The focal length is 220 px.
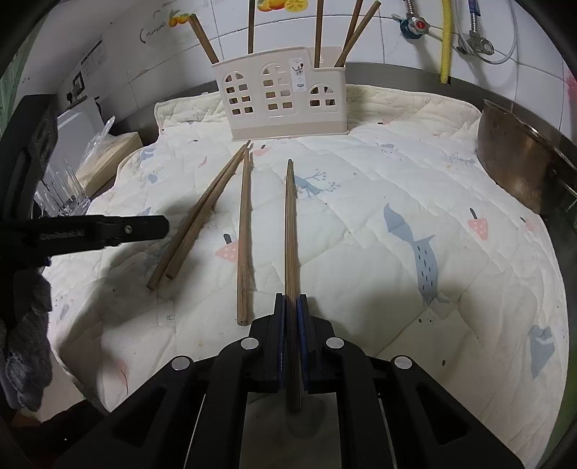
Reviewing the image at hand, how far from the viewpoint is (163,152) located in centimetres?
38.0

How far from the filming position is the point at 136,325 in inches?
5.06

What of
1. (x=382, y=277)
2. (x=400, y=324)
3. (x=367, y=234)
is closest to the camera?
(x=400, y=324)

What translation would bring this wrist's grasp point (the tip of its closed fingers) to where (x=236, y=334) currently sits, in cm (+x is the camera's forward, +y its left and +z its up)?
(-1.0, 3.1, -1.5)

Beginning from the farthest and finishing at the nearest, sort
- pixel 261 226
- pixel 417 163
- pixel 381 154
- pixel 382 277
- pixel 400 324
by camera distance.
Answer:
pixel 381 154
pixel 417 163
pixel 261 226
pixel 382 277
pixel 400 324

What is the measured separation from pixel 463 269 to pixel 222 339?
0.167 metres

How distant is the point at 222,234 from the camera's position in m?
0.181

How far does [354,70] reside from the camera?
11.84 inches

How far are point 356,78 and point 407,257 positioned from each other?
1.198 ft

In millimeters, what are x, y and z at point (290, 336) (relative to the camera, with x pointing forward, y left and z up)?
(114, -1, -49)

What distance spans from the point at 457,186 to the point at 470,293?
138mm

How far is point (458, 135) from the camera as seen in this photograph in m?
0.277

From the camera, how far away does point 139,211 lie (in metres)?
0.239

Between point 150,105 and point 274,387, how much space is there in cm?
67.2

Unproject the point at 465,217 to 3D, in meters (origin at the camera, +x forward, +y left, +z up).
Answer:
(0.152, -0.161, 0.026)

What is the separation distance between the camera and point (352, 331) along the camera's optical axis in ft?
0.367

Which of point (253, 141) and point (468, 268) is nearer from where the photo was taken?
point (468, 268)

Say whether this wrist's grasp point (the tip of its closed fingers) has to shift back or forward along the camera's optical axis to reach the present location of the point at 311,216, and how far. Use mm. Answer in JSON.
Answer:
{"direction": "forward", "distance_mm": 51}

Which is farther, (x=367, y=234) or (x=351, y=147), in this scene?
(x=351, y=147)

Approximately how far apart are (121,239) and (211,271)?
0.071 meters

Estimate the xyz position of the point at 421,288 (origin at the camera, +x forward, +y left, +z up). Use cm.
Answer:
(12.0, -8.4, -2.7)

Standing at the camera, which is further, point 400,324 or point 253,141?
point 253,141

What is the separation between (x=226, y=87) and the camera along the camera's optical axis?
0.870ft

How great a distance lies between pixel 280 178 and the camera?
229 millimetres

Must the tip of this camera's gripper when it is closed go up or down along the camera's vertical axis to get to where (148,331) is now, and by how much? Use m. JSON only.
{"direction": "down", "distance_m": 0.023}

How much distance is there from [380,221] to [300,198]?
0.074 m

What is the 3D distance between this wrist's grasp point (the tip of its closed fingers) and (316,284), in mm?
22
